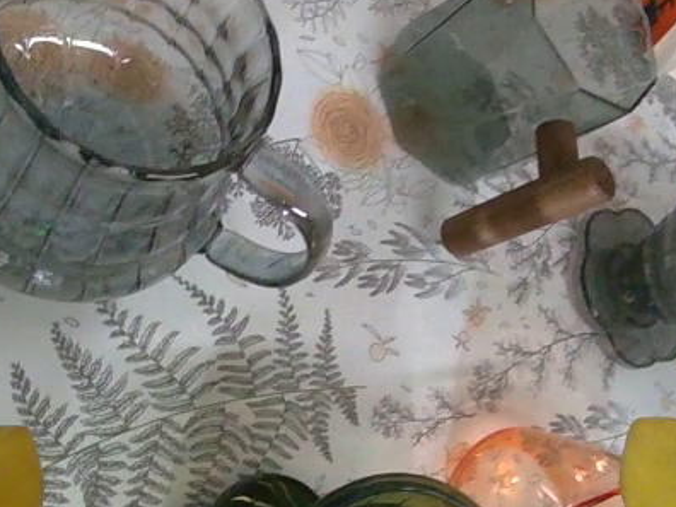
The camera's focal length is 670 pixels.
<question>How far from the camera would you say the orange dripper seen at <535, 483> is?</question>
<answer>328 mm</answer>
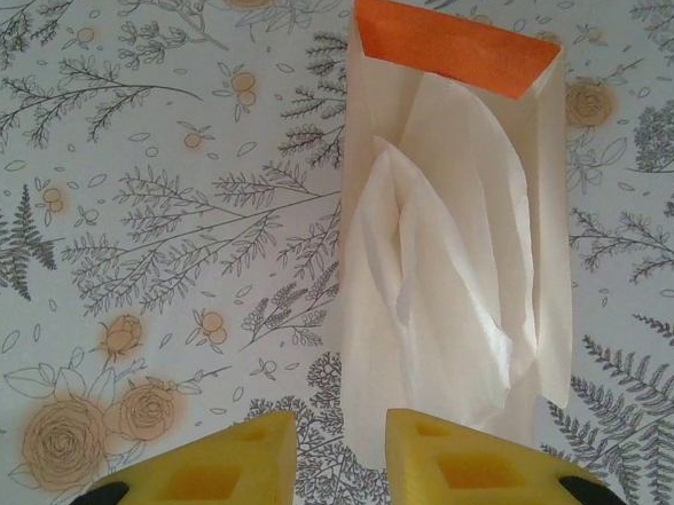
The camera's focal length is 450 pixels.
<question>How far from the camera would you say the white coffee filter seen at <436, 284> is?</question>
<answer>116 mm</answer>
